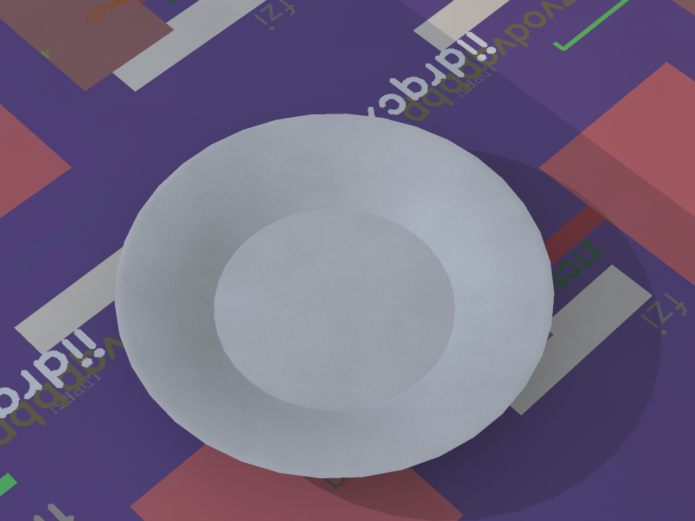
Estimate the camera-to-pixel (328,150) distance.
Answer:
0.638 meters
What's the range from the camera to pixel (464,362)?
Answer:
0.590 meters
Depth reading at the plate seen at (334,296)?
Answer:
0.612 meters
